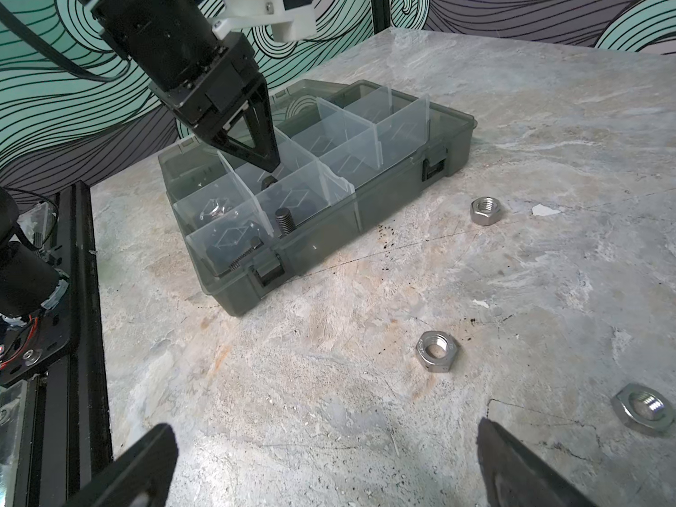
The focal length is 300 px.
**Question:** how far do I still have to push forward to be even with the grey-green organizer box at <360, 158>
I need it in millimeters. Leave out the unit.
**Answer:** 280

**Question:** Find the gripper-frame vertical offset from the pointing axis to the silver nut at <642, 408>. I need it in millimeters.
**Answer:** 54 down

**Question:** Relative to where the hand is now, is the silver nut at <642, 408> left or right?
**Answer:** right

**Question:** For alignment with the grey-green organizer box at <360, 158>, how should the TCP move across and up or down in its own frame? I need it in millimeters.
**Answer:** 45 right, then 36 up

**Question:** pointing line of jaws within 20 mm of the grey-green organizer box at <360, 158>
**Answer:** Nope.

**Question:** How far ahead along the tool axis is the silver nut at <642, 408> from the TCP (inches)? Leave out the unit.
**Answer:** 2.1

